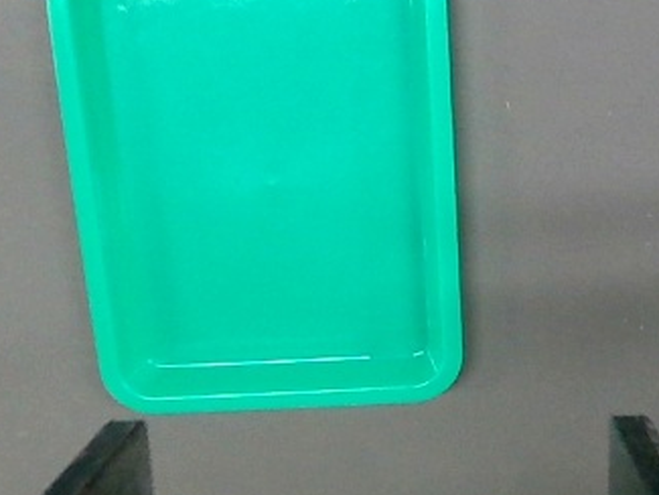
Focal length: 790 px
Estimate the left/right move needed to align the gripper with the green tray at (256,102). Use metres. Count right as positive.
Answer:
-0.115
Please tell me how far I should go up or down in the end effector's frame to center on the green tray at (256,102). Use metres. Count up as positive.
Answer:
0.077
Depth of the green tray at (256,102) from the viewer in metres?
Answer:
0.556
